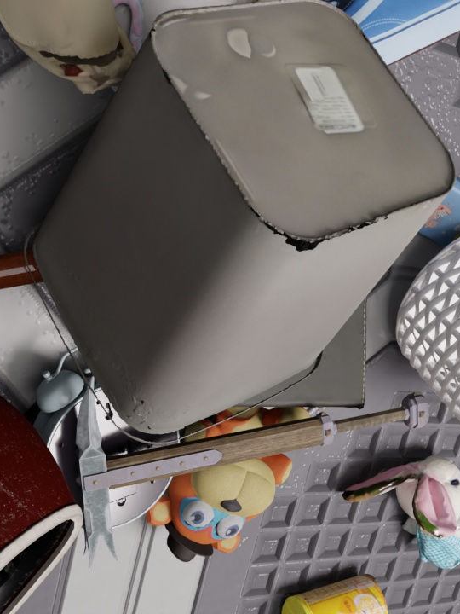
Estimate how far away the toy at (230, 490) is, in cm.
71.5
